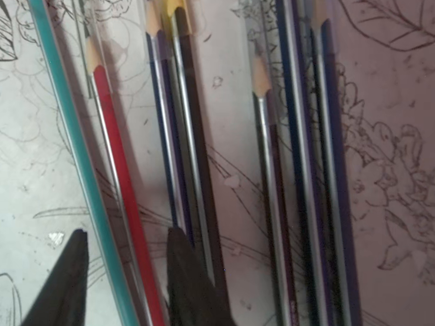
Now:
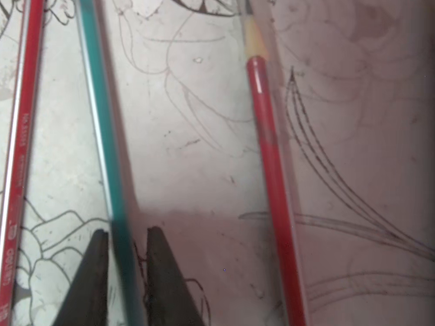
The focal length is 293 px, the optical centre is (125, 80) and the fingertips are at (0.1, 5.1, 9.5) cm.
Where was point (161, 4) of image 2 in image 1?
out of view
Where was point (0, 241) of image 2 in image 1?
out of view
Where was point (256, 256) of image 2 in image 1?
[48, 246]
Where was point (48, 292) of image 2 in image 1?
out of view
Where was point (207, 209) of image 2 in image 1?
[10, 214]
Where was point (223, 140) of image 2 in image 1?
[16, 157]
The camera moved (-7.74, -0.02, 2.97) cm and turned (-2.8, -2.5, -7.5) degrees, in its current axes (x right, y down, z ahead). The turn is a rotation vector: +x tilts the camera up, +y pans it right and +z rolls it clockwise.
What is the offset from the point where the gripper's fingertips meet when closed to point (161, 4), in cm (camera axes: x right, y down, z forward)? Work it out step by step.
Same point in image 1: out of view, so can't triangulate
Depth by eye: about 10.2 cm
Right of the camera: about 1.3 cm
Down from the camera: about -2.5 cm
Offset = (right, down, depth) - fingertips = (1.3, -2.5, 10.2) - (0.1, 5.1, 9.5) = (1.2, -7.6, 0.7) cm
Is that point where the fingertips would close? no
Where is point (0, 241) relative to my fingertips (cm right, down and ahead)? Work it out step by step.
Same point in image 1: out of view, so can't triangulate
Depth by eye: about 10.3 cm
Right of the camera: about -4.4 cm
Down from the camera: about 5.3 cm
Offset = (right, down, depth) - fingertips = (-4.4, 5.3, 10.3) - (0.1, 5.1, 9.5) = (-4.5, 0.2, 0.8) cm
Is that point where the fingertips would close? maybe
